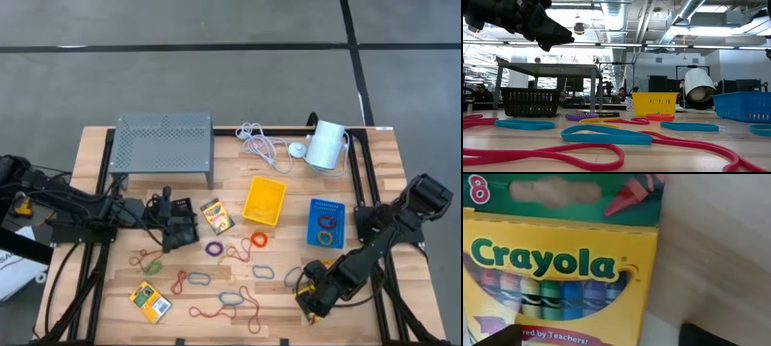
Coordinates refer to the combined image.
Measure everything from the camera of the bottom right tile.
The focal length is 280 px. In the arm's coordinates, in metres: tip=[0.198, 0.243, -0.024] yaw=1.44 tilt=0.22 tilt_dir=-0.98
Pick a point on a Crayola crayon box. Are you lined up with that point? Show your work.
Crayola crayon box: pixel (558, 296)
Spot straight below the gripper: (602, 335)
Gap right in the image ≈ -0.013 m
Gap up in the image ≈ 0.025 m
Image right, in the arm's axes = (cos(yaw), sin(yaw)) = (cos(1.44), sin(1.44)) = (0.130, 0.991)
Image up, in the arm's axes = (-sin(yaw), cos(yaw)) = (-0.991, 0.130)
Move = gap right * image right + gap up * image up = -0.013 * (0.130, 0.991) + 0.025 * (-0.991, 0.130) = (-0.026, -0.010) m
Goal = tip + move = (0.198, 0.243) + (-0.026, -0.010) = (0.172, 0.233) m
Distance to move = sqrt((-0.026)^2 + (-0.010)^2) = 0.028 m
Lined up (within 0.02 m)? 0.028 >= 0.02, so no
